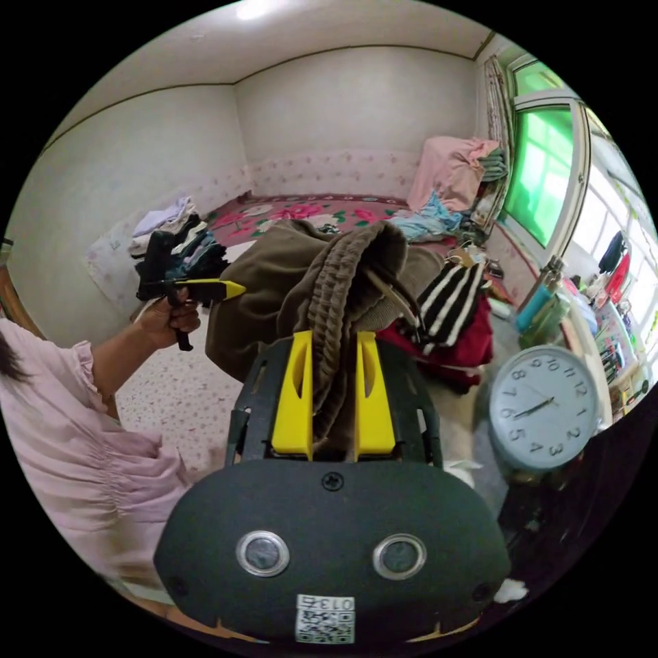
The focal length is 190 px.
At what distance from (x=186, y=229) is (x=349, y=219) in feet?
4.45

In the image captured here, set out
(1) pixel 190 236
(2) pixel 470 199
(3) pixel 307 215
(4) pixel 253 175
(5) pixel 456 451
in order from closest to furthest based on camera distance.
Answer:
(5) pixel 456 451
(1) pixel 190 236
(2) pixel 470 199
(3) pixel 307 215
(4) pixel 253 175

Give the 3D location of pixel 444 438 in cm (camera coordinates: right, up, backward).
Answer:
(27.7, -25.3, -37.7)

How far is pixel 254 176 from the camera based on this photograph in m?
2.37

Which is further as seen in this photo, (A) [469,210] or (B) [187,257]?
(A) [469,210]

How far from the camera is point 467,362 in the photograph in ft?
1.17

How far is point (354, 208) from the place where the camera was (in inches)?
70.03

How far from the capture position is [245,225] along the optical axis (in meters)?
1.75

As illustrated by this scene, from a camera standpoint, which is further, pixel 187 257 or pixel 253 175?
pixel 253 175

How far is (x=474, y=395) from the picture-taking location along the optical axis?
0.42 m

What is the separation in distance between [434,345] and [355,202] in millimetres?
2193

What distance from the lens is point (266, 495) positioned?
0.04m

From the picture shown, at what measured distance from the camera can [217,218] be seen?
2106mm

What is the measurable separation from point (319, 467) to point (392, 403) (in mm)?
40

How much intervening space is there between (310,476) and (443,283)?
485 millimetres

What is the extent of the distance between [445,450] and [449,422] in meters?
0.07

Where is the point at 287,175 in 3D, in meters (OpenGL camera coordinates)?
(-0.640, 2.357, -2.237)

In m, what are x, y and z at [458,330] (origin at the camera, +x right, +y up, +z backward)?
(0.265, 0.008, -0.344)

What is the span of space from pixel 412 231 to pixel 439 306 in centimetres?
99.5

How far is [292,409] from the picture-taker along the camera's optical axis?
0.07 metres

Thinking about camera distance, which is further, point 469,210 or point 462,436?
point 469,210

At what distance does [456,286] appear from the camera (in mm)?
396

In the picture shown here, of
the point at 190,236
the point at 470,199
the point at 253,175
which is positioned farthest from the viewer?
the point at 253,175
